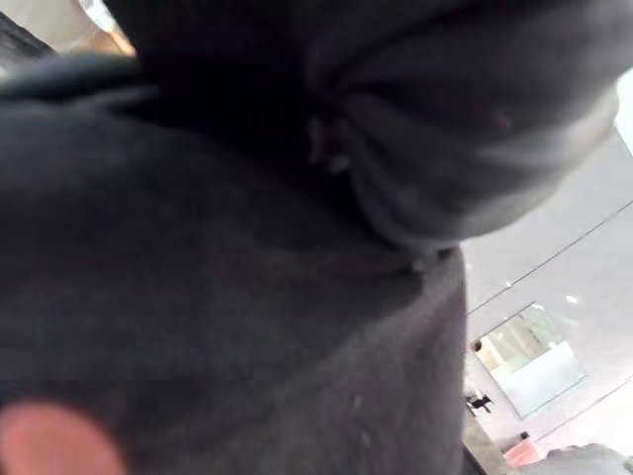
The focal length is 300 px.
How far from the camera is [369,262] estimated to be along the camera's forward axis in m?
0.07

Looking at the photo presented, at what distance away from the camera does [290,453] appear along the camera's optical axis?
0.171ft

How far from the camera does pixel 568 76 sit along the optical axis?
0.04 m

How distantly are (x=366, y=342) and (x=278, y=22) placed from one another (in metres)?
0.06

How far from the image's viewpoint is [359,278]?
2.71 inches

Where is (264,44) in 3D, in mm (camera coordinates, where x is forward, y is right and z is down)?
(50, -10, -35)

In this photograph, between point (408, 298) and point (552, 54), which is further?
point (408, 298)

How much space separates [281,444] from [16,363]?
0.04 meters

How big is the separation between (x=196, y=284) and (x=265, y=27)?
0.149 ft

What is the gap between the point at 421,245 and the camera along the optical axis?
7.1cm

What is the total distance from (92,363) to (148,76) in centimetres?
5.5

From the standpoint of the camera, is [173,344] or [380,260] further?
[380,260]

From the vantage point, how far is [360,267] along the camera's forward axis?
2.73 inches

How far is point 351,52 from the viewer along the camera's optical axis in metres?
0.05

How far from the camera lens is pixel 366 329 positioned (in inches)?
2.64

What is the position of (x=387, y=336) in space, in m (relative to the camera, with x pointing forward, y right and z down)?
(0.071, 0.015, 0.021)

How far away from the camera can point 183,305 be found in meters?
0.05

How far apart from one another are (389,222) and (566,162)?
0.03 m

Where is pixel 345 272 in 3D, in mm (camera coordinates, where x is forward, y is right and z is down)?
(68, 4, 6)

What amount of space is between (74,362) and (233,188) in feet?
0.13

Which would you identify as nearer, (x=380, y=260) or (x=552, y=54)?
(x=552, y=54)
